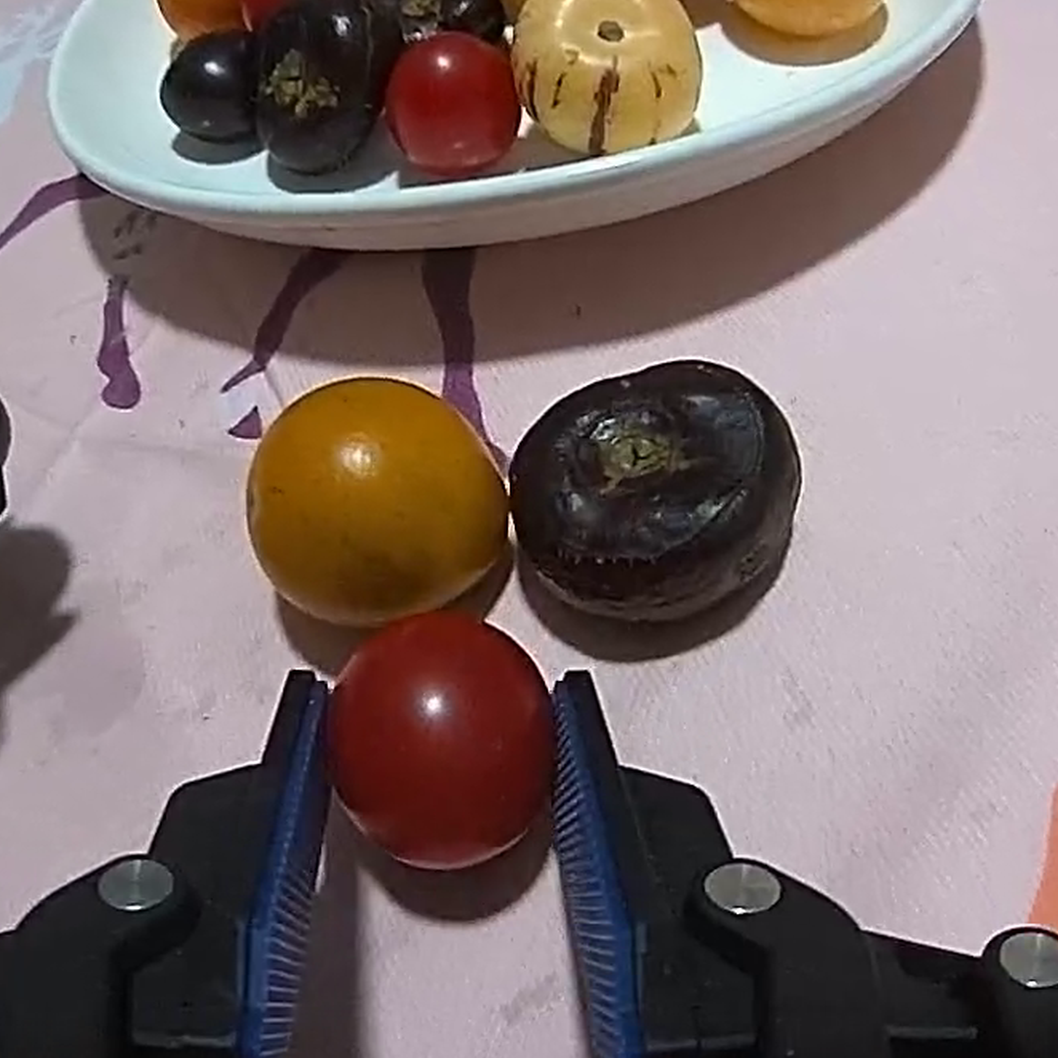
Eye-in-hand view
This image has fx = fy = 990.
The width across the shiny red tomato near 440,716 works out to 2.6 centimetres.
The distance between the camera and the white plate comes out to 15.5 centimetres.
Seen from the camera, the shiny red tomato near 440,716 lies at a depth of 10.8 centimetres.
